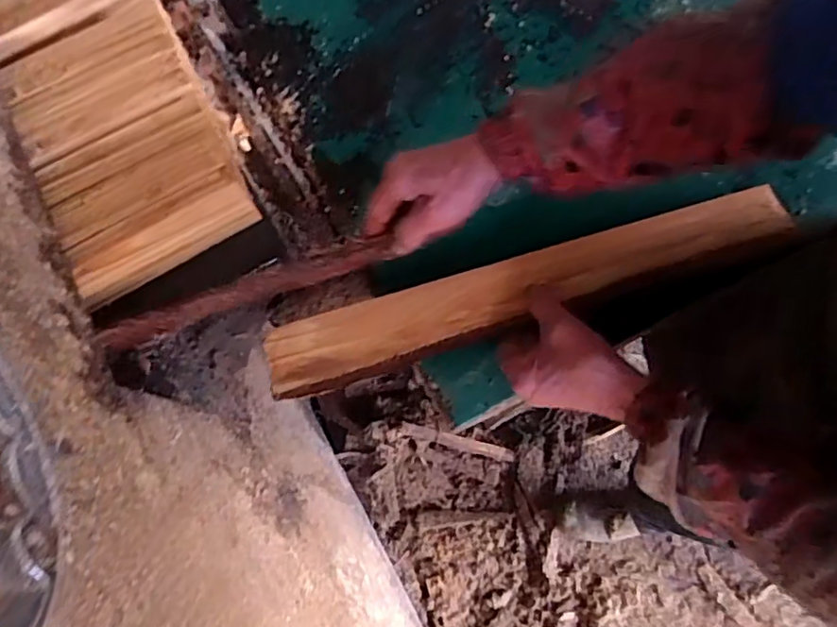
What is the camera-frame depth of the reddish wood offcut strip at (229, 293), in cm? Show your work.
Edges: (94, 343), (392, 239)
Real size across the view ≈ 27.0 cm
Size in the image = √((392 - 94)² + (343 - 239)²) = 316 px
Focal length ≈ 610 px
Depth = focal length · real size / size in the image = 610 · 27.0 / 316 = 52.1 cm
